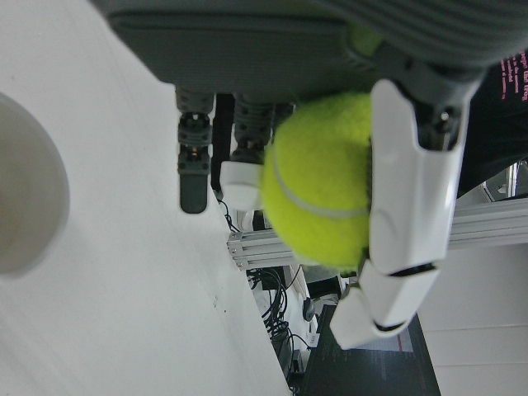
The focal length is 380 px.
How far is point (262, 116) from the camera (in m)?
0.14
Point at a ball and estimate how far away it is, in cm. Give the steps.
Position in the image: (316, 172)
Edges: (315, 101), (315, 261)
Size in pixels = 261 - 101 = 160 px
True size ≈ 4.7 cm
Distance from the camera = focal length × true size / size in pixels = 380 × 4.7 / 160 = 11.2 cm
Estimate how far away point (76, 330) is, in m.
0.33
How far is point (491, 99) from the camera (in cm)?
74.5
